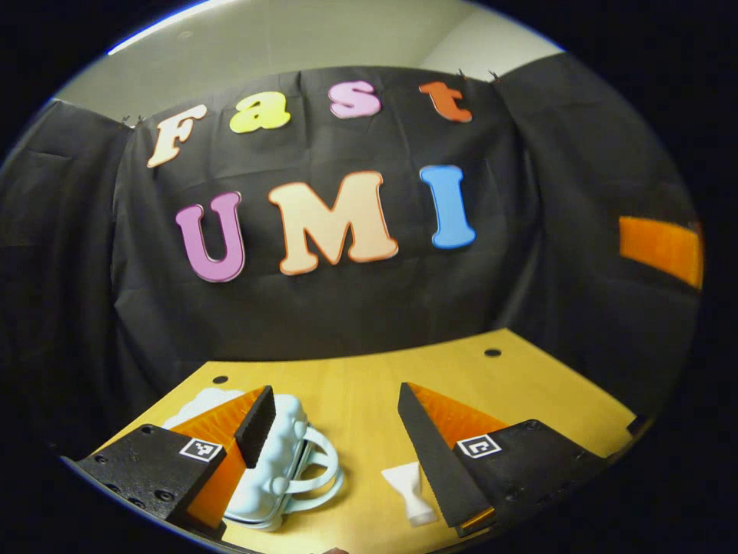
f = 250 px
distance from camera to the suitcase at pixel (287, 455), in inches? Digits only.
8.8
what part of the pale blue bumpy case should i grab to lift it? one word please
handle
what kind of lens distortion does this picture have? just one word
fisheye
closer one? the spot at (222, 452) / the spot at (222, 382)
spot at (222, 452)
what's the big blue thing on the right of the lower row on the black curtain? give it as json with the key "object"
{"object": "letter i"}
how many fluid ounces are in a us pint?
16 fluid ounces
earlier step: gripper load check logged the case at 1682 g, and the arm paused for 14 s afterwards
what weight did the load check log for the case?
the load check logged the case at 1682 g.
